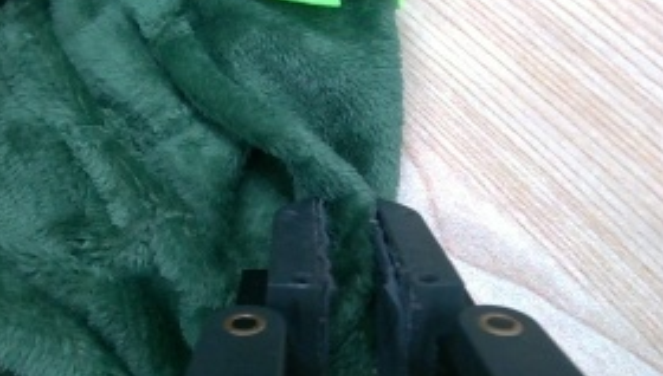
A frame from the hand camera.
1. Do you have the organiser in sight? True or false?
False.
